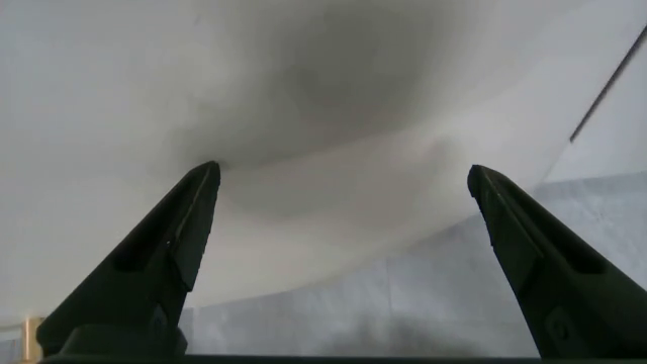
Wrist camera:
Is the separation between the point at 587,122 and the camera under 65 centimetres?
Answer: yes
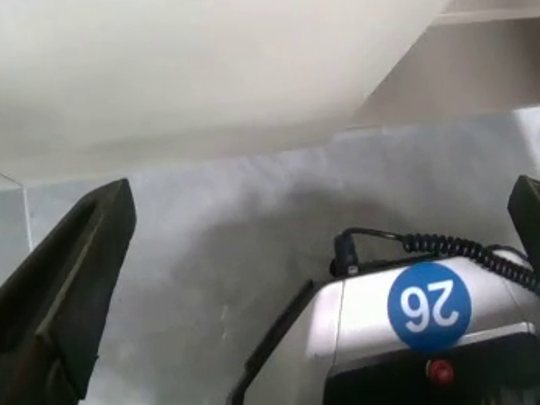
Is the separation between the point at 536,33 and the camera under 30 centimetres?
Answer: no
